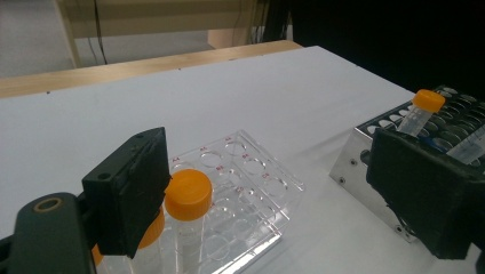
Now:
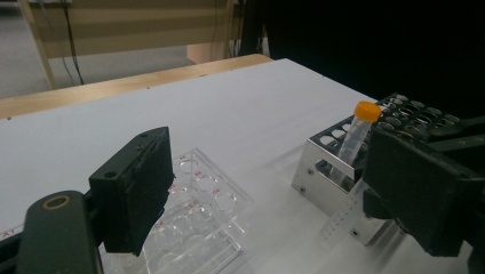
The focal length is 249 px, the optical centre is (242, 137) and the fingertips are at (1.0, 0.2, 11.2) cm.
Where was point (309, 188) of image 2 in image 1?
[349, 180]
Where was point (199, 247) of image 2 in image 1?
[247, 231]
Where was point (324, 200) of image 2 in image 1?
[366, 192]
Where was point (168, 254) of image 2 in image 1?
[213, 236]
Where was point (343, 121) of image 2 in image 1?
[390, 111]
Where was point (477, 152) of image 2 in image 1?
out of view
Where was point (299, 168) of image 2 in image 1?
[340, 158]
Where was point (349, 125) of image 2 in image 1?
[397, 115]
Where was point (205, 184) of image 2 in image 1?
[253, 167]
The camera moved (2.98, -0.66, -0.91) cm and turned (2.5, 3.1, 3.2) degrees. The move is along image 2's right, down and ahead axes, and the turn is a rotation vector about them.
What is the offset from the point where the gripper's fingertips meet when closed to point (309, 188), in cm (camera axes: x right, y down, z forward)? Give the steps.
In image 1: (349, 180)
Lens distortion: small
Without the rotation = (349, 180) rotated by (-2.5, -3.1, -3.2) degrees = (337, 185)
Parallax in x = 337 - 309 = 28 px
Pixels from centre = 337 - 242 = 95 px
Depth = (focal length * move right - pixels from centre * move ahead) / parallax = (249 * 2.98 - 95 * (-0.91)) / 28 = (742.02 - (-86.45)) / 28 = 828.47 / 28 = 29.6 cm
Right of the camera = (x - centre x) * depth / focal length = (309 - 242) * 29.6 / 249 = 8.0 cm
Down from the camera = (y - centre y) * depth / focal length = (188 - 137) * 29.6 / 249 = 6.1 cm
From the fingertips = (right, down, depth) - fingertips = (8.0, 6.1, 29.6) - (1.0, 0.2, 11.2) = (7.0, 5.9, 18.4) cm
Is that point where the fingertips would close? no
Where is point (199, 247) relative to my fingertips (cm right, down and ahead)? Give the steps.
In image 1: (247, 231)
Lens distortion: small
Without the rotation = (247, 231) rotated by (-2.5, -3.1, -3.2) degrees = (239, 244)
Parallax in x = 239 - 199 = 40 px
Pixels from centre = 239 - 242 = -3 px
Depth = (focal length * move right - pixels from centre * move ahead) / parallax = (249 * 2.98 - (-3) * (-0.91)) / 40 = (742.02 - 2.73) / 40 = 739.29 / 40 = 18.5 cm
Right of the camera = (x - centre x) * depth / focal length = (199 - 242) * 18.5 / 249 = -3.2 cm
Down from the camera = (y - centre y) * depth / focal length = (247 - 137) * 18.5 / 249 = 8.2 cm
From the fingertips = (right, down, depth) - fingertips = (-3.2, 8.2, 18.5) - (1.0, 0.2, 11.2) = (-4.2, 8.0, 7.3) cm
Is that point where the fingertips would close? no
